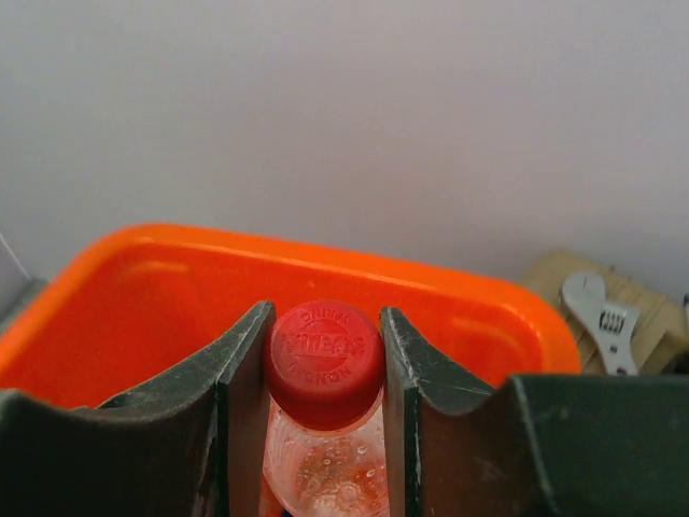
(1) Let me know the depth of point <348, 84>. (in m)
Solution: 0.444 m.
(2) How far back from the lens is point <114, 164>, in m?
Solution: 0.595 m.
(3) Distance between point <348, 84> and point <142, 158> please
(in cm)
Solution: 28.9 cm.
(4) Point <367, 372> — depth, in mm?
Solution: 115 mm.
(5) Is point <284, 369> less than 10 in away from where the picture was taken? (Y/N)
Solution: Y.
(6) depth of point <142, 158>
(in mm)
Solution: 578 mm.
